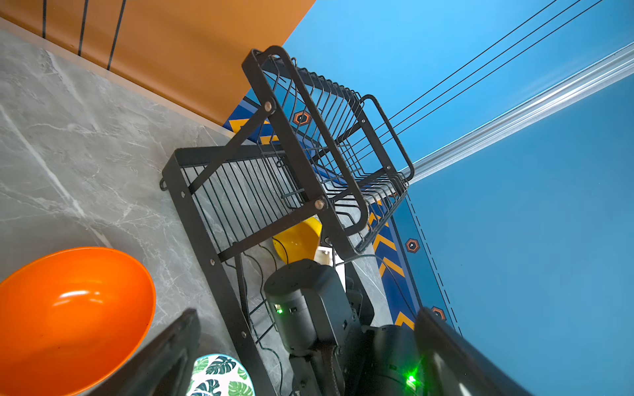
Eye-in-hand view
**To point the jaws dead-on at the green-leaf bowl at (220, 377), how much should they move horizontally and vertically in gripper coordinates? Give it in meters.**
0.111 meters left, 0.223 meters down

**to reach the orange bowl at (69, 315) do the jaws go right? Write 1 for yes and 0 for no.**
0

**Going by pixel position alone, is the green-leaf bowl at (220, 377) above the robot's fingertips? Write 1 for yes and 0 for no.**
0

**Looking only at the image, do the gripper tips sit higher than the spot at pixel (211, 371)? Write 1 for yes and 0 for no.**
1

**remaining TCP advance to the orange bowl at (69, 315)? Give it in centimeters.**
8.3 centimeters

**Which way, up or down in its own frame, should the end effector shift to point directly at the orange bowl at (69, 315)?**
down

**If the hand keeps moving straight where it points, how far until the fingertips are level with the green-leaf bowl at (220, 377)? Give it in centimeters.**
8.6 centimeters

